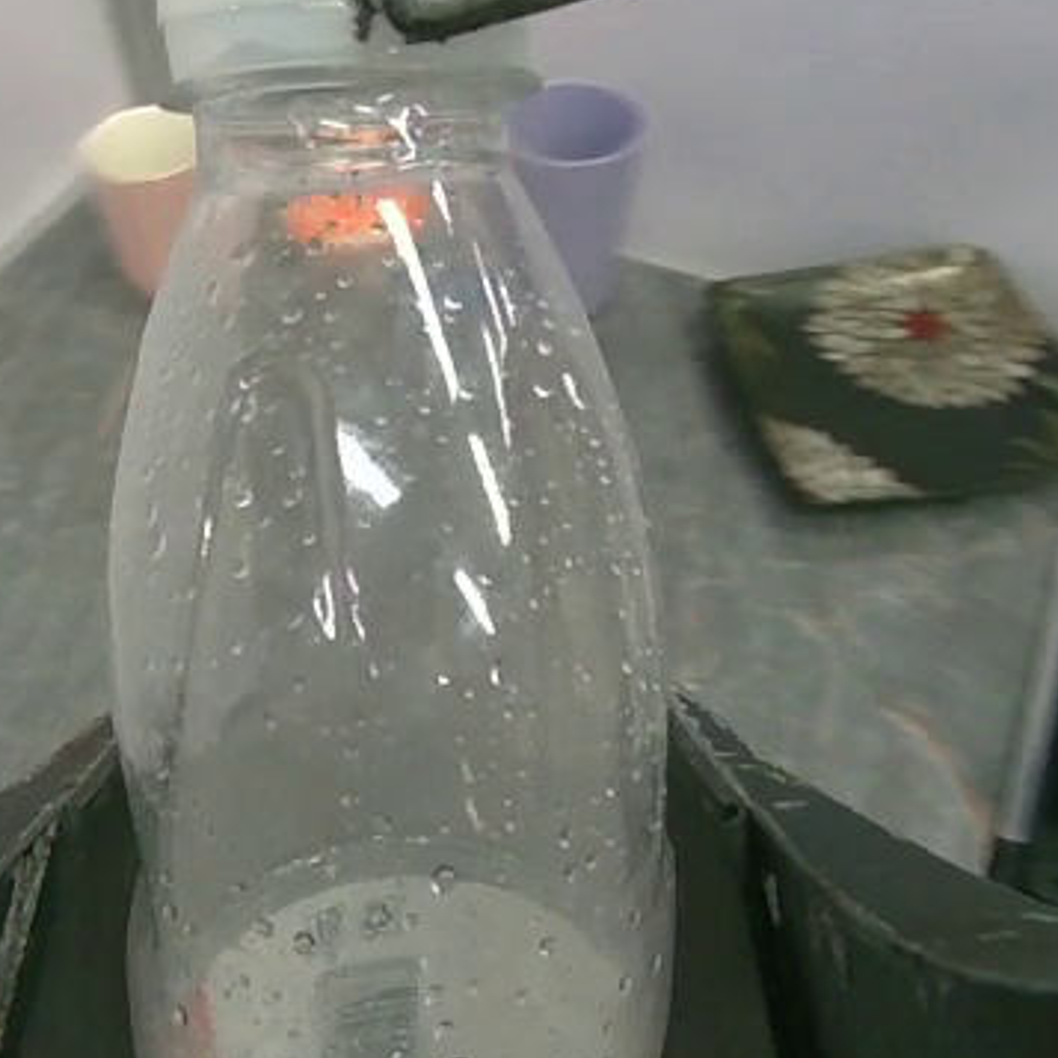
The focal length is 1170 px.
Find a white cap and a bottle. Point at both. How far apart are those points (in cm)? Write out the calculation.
White cap: at (250, 1), depth ≈ 8.8 cm
Bottle: at (383, 582), depth ≈ 9.1 cm
Gap across the image ≈ 4.6 cm
Depth gap = 9.1 - 8.8 = 0.3 cm
Total distance = √(gap across the image² + depth gap²) = √(4.6² + 0.3²) = 4.6 cm
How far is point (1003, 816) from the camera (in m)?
0.53
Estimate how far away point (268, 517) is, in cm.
9.2
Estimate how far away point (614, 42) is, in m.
0.74
